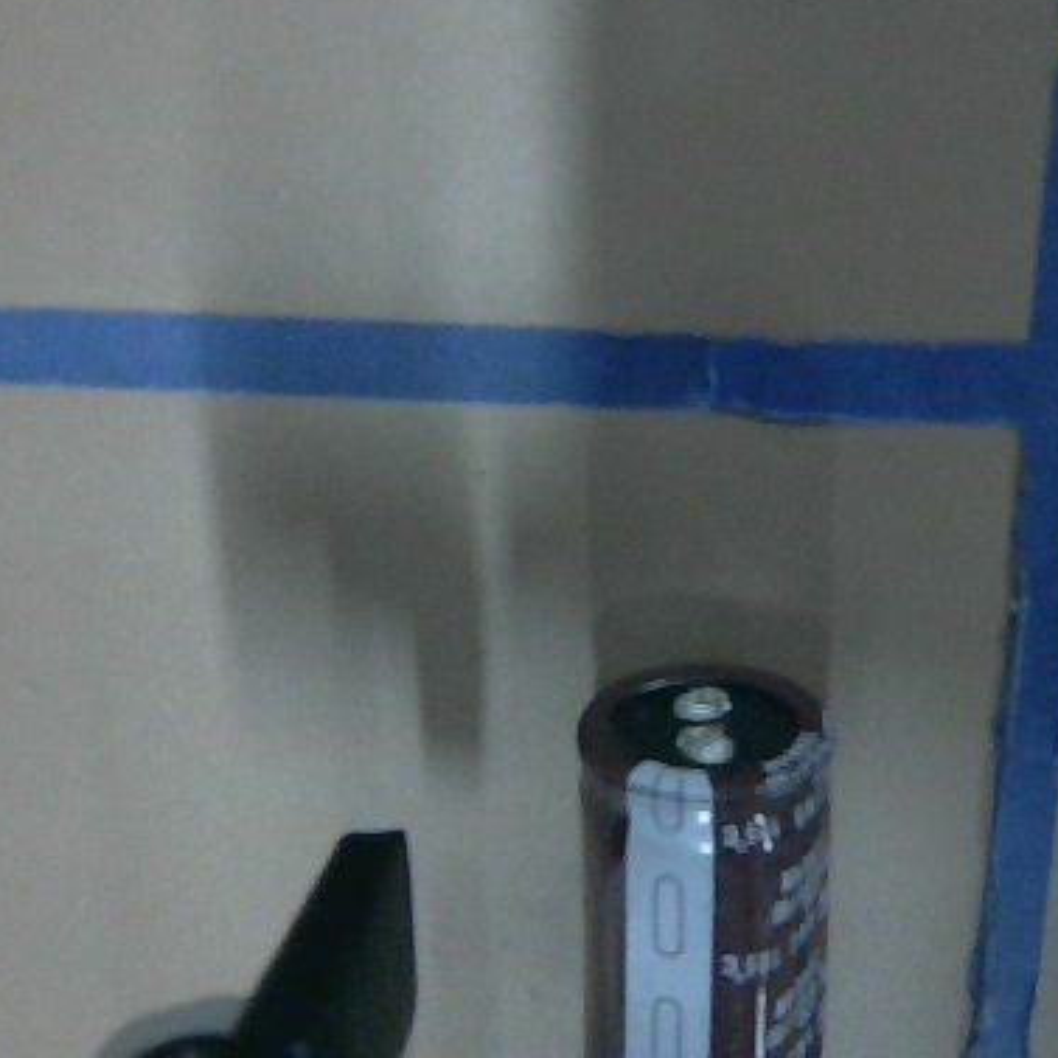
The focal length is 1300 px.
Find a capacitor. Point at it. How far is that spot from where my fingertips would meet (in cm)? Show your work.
Where the fingertips would meet: pixel (795, 855), depth ≈ 16.0 cm
Capacitor: pixel (702, 756), depth ≈ 14.5 cm
Forward = object depth - fingertip depth = 14.5 - 16.0 = -1.5 cm
Right of the fingertips ≈ -1.2 cm
Down from the fingertips ≈ -1.7 cm
Straight-line distance = √(forward² + right² + down²) = √((-1.5)² + (-1.2)² + (-1.7)²) = 2.6 cm
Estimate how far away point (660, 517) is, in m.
0.162
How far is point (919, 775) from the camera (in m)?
0.170
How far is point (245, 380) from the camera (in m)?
0.160
